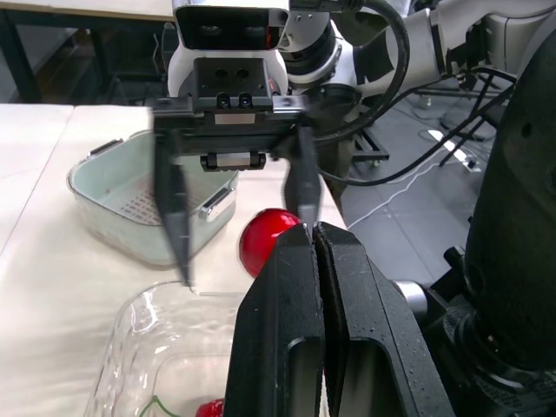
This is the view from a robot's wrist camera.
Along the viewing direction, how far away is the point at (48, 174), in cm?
45.3 cm

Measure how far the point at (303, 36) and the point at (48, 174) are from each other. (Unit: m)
0.383 m

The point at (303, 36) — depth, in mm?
284 mm

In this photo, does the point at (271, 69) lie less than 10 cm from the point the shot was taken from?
nope

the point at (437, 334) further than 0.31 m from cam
yep

